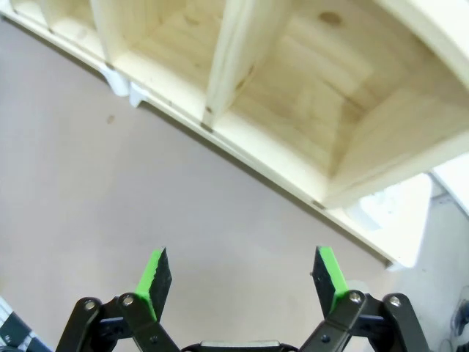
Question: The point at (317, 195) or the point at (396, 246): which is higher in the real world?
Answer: The point at (317, 195)

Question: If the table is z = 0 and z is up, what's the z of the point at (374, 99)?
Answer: Around 116 millimetres

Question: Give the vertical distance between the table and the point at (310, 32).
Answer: Around 151 millimetres

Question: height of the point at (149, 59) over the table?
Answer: Around 71 millimetres

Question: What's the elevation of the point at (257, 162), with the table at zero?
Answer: Around 60 millimetres

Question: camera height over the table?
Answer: Around 384 millimetres

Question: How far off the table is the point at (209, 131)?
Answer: Around 63 millimetres

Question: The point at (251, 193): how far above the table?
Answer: Around 0 millimetres

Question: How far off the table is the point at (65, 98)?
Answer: Around 0 millimetres

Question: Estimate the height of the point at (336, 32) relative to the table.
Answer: Around 175 millimetres

